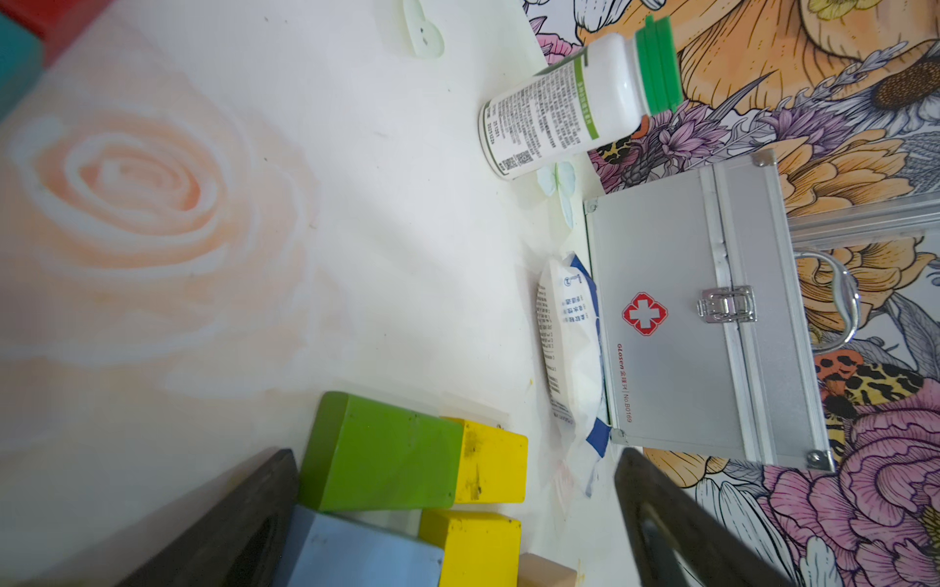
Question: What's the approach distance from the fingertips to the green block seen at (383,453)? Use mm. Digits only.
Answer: 10

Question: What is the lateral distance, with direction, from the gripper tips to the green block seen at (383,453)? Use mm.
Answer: left: 25

